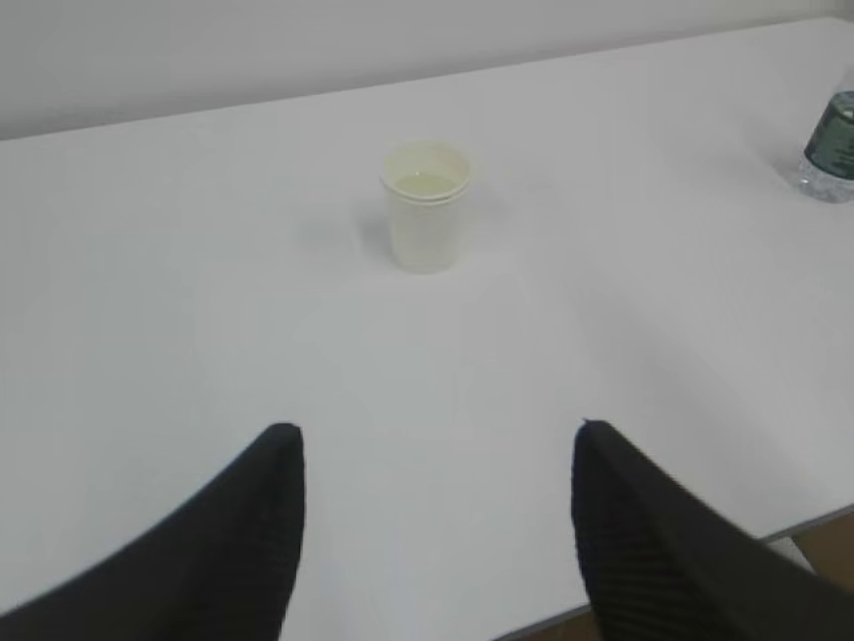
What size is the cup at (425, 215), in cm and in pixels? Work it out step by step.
Actual span ≈ 10.4 cm
Edge pixels: (425, 139), (425, 273)
Span in the image = 273 - 139 = 134 px
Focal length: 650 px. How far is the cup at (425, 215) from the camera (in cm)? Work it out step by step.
Distance = focal length · actual span / span in the image = 650 · 10.4 / 134 = 50.4 cm
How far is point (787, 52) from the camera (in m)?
0.793
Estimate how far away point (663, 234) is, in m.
0.565
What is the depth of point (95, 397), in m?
0.443
